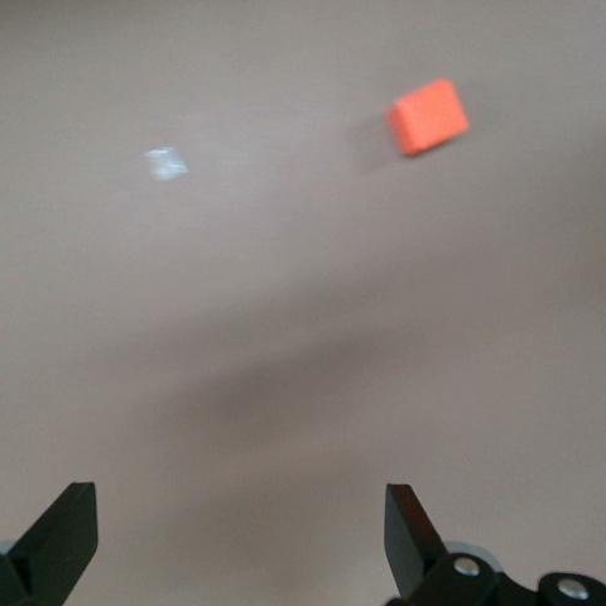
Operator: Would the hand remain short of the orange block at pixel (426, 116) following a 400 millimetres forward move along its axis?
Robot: no
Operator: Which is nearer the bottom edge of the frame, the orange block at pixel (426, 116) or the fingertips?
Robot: the fingertips
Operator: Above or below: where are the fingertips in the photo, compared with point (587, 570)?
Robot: above
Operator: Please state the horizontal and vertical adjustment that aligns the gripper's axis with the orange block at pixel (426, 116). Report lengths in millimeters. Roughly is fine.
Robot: 153 millimetres right, then 217 millimetres up
